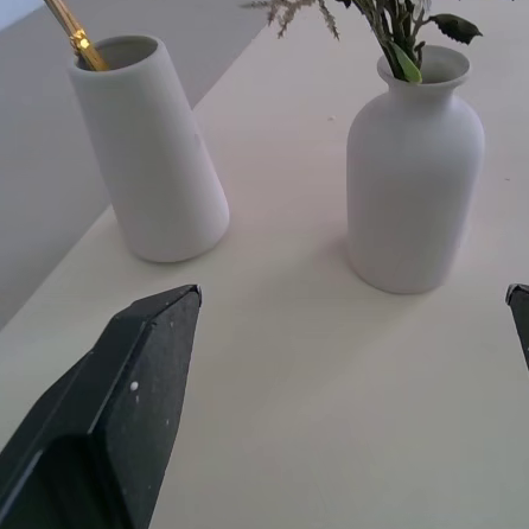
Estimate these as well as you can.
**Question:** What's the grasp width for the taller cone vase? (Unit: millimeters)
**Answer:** 66 mm

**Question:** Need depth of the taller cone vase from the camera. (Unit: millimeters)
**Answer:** 279 mm

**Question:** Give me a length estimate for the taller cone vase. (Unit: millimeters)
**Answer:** 147 mm

